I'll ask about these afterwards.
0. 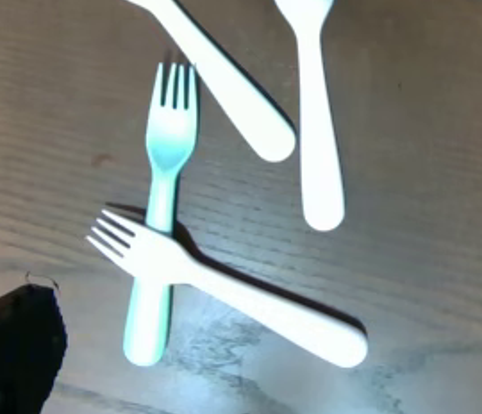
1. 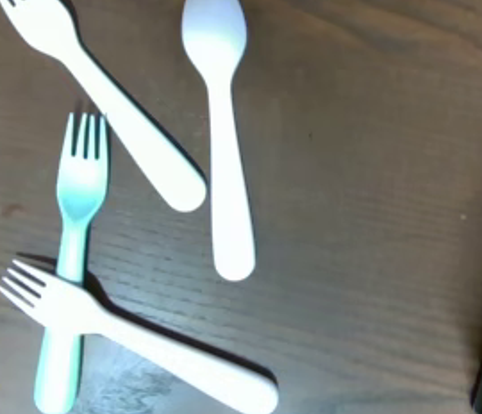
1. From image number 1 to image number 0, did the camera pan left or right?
left
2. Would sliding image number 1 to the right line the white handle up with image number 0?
yes
